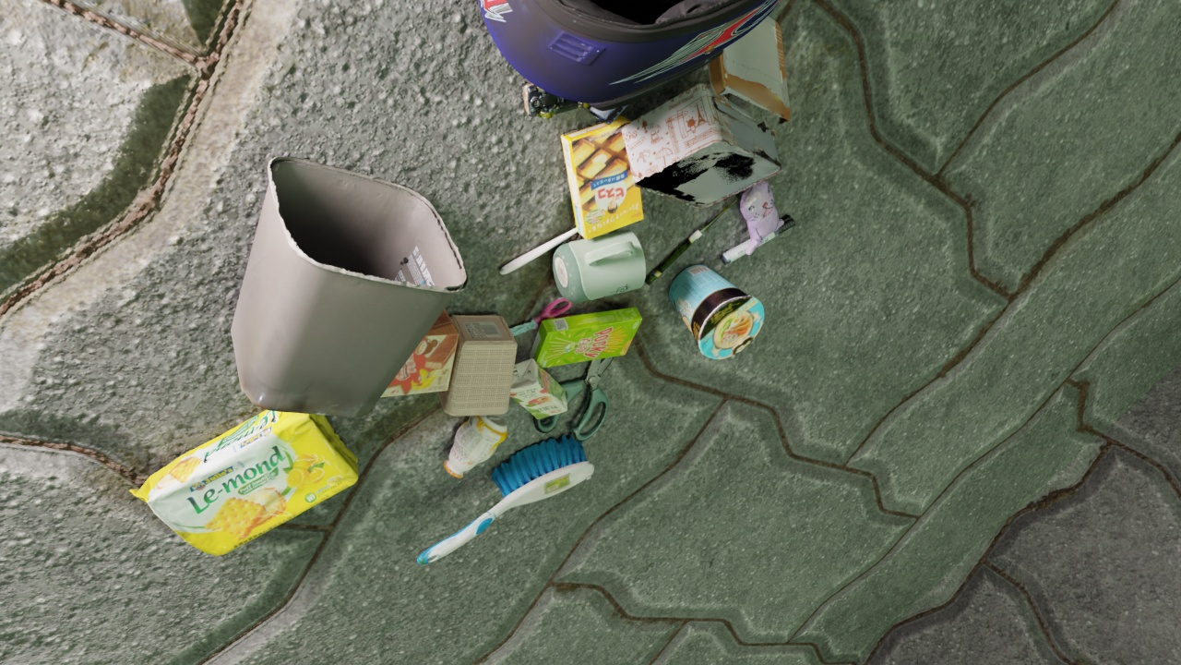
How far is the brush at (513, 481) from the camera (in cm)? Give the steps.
Edge pixels: (416, 561), (593, 465)
True size across the view ≈ 31.2 cm
Apparent size = sqrt((593 - 416)^2 + (561 - 465)^2) = 201 px
Focal length ≈ 850 px
Distance = focal length * true size / apparent size = 850 * 31.2 / 201 = 131.9 cm
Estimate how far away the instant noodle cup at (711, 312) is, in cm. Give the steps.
Edge pixels: (670, 284), (754, 338)
True size across the view ≈ 14.8 cm
Apparent size = sqrt((754 - 670)^2 + (338 - 284)^2) = 100 px
Distance = focal length * true size / apparent size = 850 * 14.8 / 100 = 125.8 cm
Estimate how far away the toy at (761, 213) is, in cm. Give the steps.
Edge pixels: (764, 180), (749, 255)
True size across the view ≈ 11.2 cm
Apparent size = sqrt((764 - 749)^2 + (255 - 180)^2) = 76 px
Distance = focal length * true size / apparent size = 850 * 11.2 / 76 = 125.3 cm
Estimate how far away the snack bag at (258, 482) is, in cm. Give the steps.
Edge pixels: (166, 524), (336, 433)
True size across the view ≈ 24.9 cm
Apparent size = sqrt((336 - 166)^2 + (524 - 433)^2) = 193 px
Distance = focal length * true size / apparent size = 850 * 24.9 / 193 = 109.7 cm
